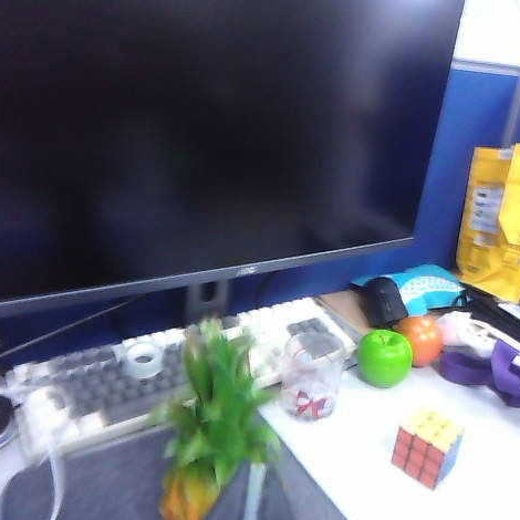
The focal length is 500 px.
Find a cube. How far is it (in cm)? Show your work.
Location: (427, 442)
Edges: (409, 473), (444, 417)
Size in pixels = √((444 - 409)² + (473 - 417)²) = 66 px
Real size ≈ 7.5 cm
Distance = focal length · real size / size in pixels = 500 · 7.5 / 66 = 56.8 cm
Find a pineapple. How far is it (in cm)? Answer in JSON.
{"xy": [221, 432], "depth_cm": 36.3}
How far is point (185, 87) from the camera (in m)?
0.504
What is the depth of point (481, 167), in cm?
100.5
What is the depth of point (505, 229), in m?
0.909
